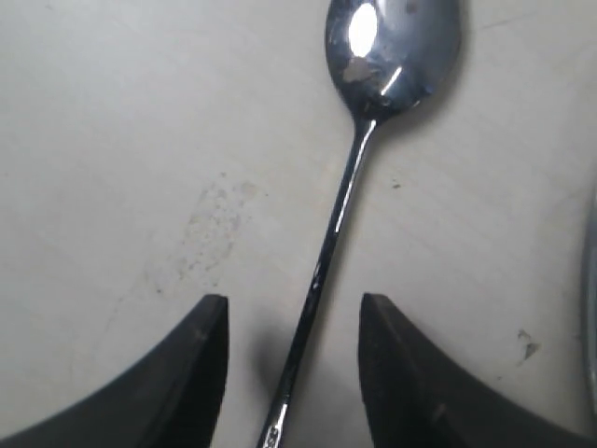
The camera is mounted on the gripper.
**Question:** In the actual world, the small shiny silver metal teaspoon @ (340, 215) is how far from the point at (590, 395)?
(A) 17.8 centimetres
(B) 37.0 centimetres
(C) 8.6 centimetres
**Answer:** C

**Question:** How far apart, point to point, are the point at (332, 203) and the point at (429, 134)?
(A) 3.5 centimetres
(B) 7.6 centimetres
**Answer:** A

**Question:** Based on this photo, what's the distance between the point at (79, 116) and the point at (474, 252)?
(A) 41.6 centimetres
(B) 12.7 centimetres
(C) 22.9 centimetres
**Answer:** B

